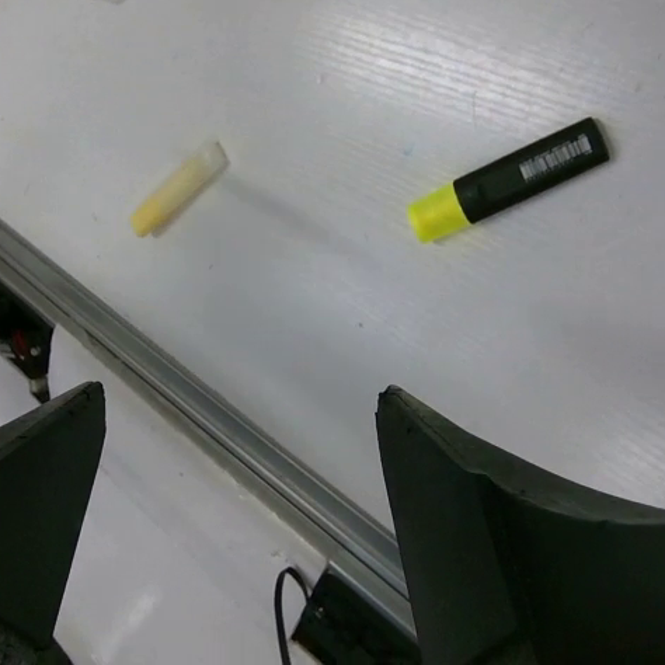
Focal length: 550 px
How broad is the black-yellow highlighter? -> Approx. 25 millimeters
Identify the one closer to the camera: the black-yellow highlighter or the metal rail. -> The black-yellow highlighter
